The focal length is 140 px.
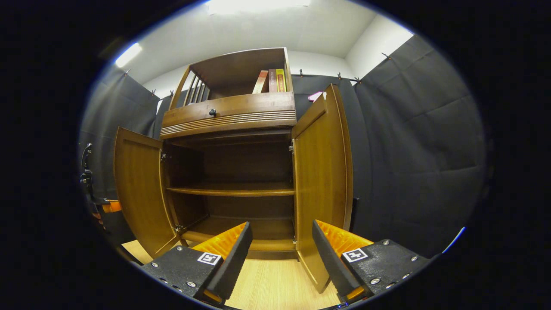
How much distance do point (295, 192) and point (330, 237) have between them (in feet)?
1.166

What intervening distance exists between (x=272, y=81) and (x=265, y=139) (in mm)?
384

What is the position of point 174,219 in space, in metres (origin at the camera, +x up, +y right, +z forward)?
(-0.343, -0.501, 0.474)

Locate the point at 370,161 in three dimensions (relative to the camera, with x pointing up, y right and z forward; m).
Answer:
(-0.033, 0.766, 0.941)

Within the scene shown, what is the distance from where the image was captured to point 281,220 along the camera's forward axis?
0.835 metres

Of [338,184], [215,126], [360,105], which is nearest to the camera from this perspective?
[338,184]

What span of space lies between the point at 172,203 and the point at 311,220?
62.8 centimetres

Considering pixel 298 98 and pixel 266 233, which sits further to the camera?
pixel 298 98

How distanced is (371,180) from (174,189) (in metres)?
1.304

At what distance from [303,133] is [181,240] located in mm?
802

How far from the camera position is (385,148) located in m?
0.802

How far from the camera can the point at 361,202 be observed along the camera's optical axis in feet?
3.000

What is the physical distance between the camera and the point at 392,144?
0.726 metres

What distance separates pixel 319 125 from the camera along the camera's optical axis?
239mm

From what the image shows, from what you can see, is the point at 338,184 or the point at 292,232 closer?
the point at 338,184

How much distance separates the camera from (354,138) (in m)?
0.985

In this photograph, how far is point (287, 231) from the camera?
66.8 cm

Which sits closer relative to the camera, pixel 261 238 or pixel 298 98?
pixel 261 238

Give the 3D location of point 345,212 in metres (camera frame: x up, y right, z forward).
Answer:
(-0.082, 0.091, 0.155)

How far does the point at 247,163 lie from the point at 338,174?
0.728 metres

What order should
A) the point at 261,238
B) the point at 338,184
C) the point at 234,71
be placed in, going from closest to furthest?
the point at 338,184 → the point at 261,238 → the point at 234,71

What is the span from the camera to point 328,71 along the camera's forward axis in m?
1.619

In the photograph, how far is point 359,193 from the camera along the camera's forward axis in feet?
3.049
